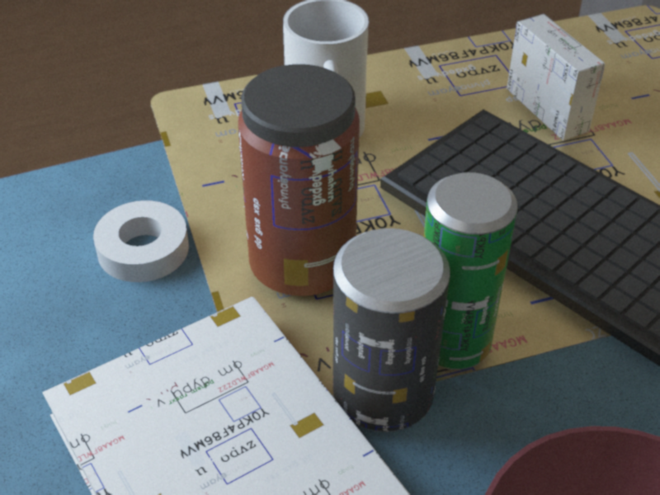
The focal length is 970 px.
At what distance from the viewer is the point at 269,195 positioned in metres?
0.629

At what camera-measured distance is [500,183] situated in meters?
0.582

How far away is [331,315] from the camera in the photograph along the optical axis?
685mm

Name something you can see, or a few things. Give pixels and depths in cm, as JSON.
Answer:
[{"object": "box", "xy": [554, 76], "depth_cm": 80.6}]

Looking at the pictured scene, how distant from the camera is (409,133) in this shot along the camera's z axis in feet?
2.731

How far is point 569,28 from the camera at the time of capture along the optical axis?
951mm

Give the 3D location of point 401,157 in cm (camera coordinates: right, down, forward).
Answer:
(5.9, -7.5, 80.9)

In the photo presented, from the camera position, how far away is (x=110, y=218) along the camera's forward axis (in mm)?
730

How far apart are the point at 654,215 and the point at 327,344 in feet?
0.902

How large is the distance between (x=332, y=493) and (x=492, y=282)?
15.9 cm

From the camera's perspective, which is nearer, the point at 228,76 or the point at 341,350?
the point at 341,350

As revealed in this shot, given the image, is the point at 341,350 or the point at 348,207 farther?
the point at 348,207

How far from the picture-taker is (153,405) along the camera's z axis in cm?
59.9

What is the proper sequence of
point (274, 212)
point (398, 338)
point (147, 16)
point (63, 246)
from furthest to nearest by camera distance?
1. point (147, 16)
2. point (63, 246)
3. point (274, 212)
4. point (398, 338)

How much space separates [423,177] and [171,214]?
0.655 feet

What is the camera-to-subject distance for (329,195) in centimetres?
63.0

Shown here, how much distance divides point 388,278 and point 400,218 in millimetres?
219

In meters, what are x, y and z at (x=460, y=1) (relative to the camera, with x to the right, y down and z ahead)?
(0.365, -0.687, 2.705)
